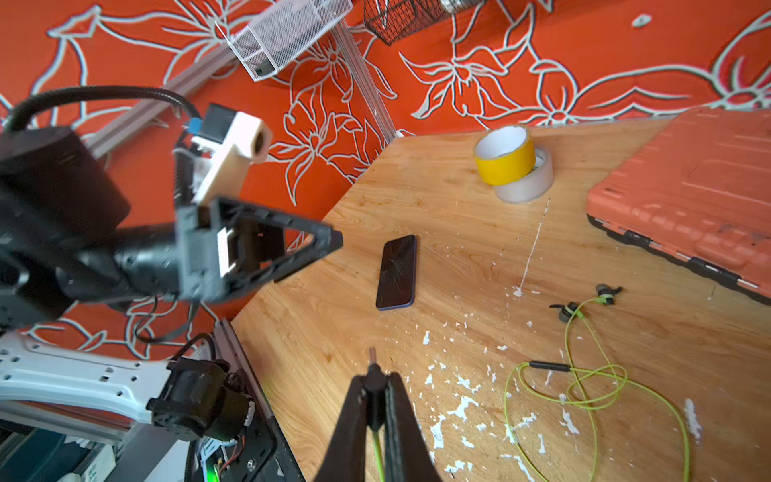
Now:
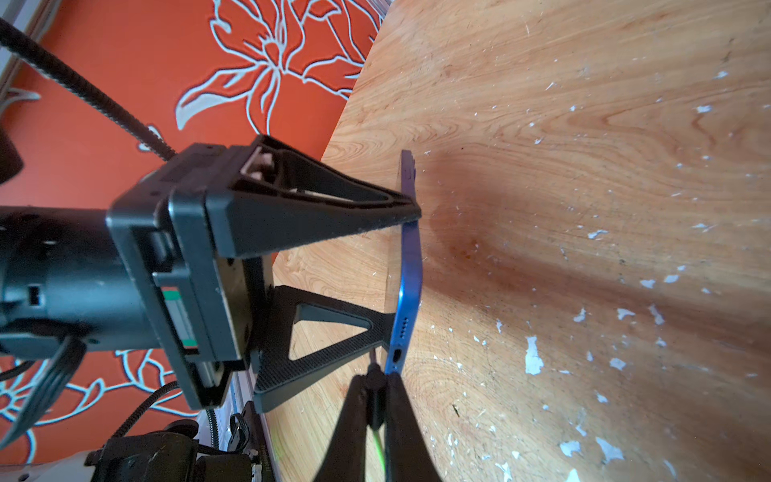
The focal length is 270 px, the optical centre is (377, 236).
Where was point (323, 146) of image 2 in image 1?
[329, 207]
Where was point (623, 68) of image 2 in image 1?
[480, 239]
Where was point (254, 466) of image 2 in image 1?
[250, 402]
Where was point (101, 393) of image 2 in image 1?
[100, 342]
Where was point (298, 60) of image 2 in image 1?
[328, 150]
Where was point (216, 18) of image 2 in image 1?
[288, 113]
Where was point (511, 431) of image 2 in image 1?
[413, 364]
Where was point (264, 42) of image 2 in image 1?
[311, 134]
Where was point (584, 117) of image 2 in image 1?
[464, 252]
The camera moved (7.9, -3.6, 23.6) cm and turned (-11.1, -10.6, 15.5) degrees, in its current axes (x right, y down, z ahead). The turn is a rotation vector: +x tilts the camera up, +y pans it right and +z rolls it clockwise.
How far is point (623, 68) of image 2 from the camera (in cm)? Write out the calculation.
Match in image 1: (480, 239)
Lens distortion: small, but non-square pixels can throw off triangulation
Estimated depth ≈ 17.5 cm
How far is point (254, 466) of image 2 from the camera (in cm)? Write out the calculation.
Match in image 1: (250, 402)
Lens distortion: small, but non-square pixels can throw off triangulation
Estimated depth ≈ 30.9 cm
